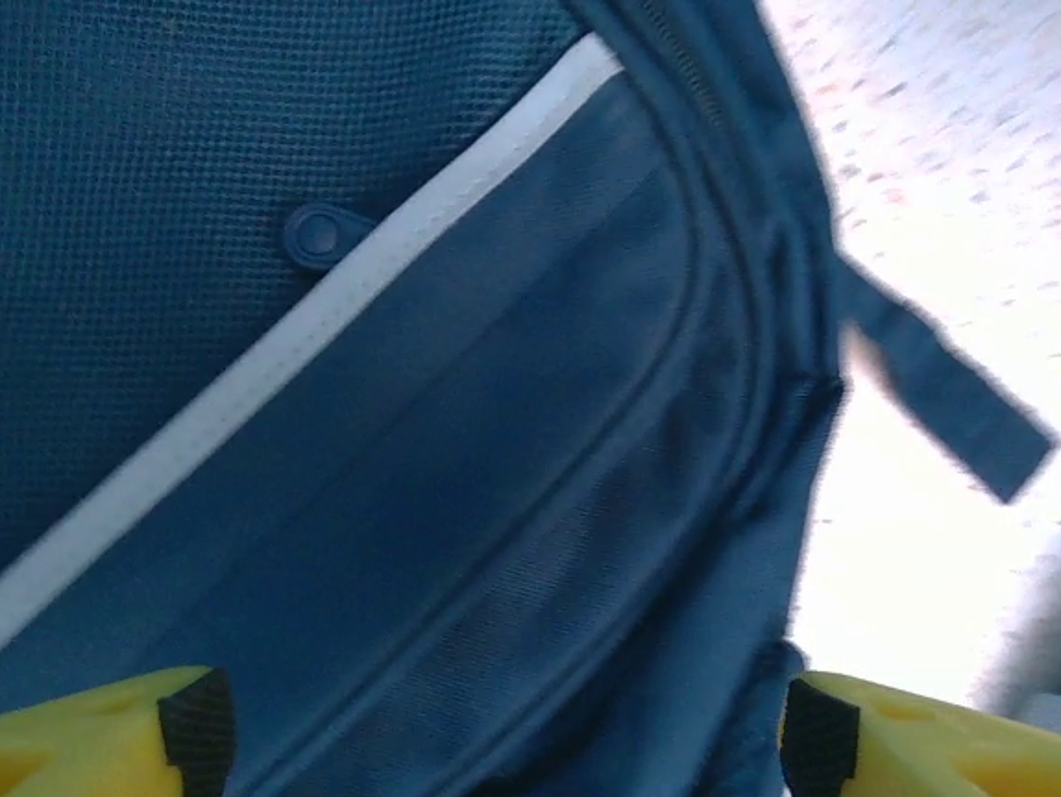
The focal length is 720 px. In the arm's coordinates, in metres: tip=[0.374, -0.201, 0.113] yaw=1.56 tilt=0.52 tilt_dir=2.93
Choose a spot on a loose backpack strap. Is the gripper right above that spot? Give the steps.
Loose backpack strap: at (945, 398)
Going straight down, the gripper lands at: (477, 634)
Offset right in the picture ≈ 0.136 m
Offset up in the picture ≈ 0.051 m
Picture right, in the arm's axes = (cos(yaw), sin(yaw)) = (cos(1.56), sin(1.56)) = (0.011, 1.000)
Picture up, in the arm's axes = (-sin(yaw), cos(yaw)) = (-1.000, 0.011)
Move = offset right * picture right + offset up * picture up = 0.136 * (0.011, 1.000) + 0.051 * (-1.000, 0.011) = (-0.050, 0.137) m
New position = tip + move = (0.374, -0.201) + (-0.050, 0.137) = (0.324, -0.064) m
Length of the move = sqrt((-0.050)^2 + 0.137^2) = 0.146 m
Lined up (within 0.02 m)? 0.146 >= 0.02, so no
